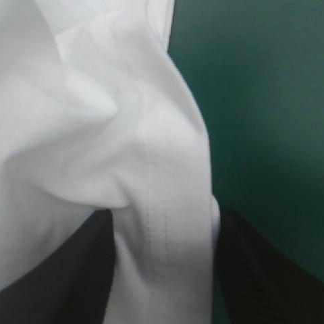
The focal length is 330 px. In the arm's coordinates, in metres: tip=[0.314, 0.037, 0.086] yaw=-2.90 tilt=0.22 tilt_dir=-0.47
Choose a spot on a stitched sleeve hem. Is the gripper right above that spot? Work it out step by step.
Stitched sleeve hem: pixel (160, 202)
Where the gripper would land: (163, 234)
Gap right in the picture ≈ -0.001 m
Gap up in the picture ≈ 0.014 m
Picture right, in the arm's axes = (cos(yaw), sin(yaw)) = (cos(-2.90), sin(-2.90)) = (-0.971, -0.239)
Picture up, in the arm's axes = (-sin(yaw), cos(yaw)) = (0.239, -0.971)
Move = gap right × picture right + gap up × picture up = -0.001 × (-0.971, -0.239) + 0.014 × (0.239, -0.971) = (0.004, -0.013) m
Target = tip + move = (0.314, 0.037) + (0.004, -0.013) = (0.318, 0.024) m
Length of the move = √(0.004² + (-0.013)²) = 0.014 m
Lined up (within 0.02 m)? 0.014 < 0.02, so yes
